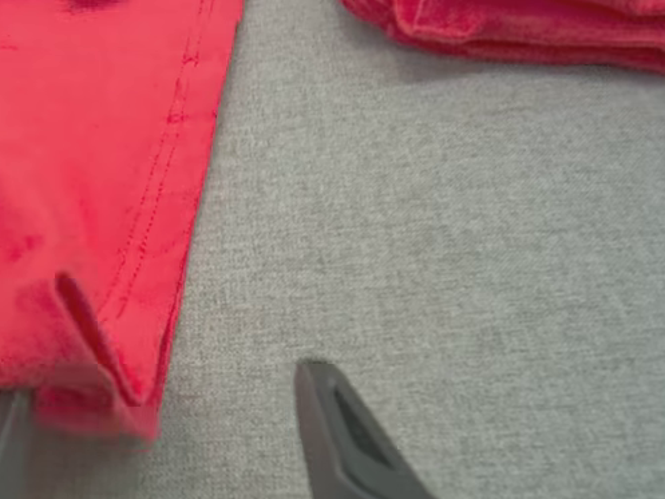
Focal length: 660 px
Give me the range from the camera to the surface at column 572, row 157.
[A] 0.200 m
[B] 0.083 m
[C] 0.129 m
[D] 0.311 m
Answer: [A]
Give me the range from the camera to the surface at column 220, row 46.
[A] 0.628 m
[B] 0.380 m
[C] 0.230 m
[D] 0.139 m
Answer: [C]
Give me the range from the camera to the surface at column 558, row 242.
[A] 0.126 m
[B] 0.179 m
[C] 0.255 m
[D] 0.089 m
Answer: [B]
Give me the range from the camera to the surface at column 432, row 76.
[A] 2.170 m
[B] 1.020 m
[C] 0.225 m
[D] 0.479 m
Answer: [C]
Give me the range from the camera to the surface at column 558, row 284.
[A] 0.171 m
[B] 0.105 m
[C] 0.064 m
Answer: [A]
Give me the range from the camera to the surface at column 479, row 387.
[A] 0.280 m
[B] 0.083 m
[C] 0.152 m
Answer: [C]
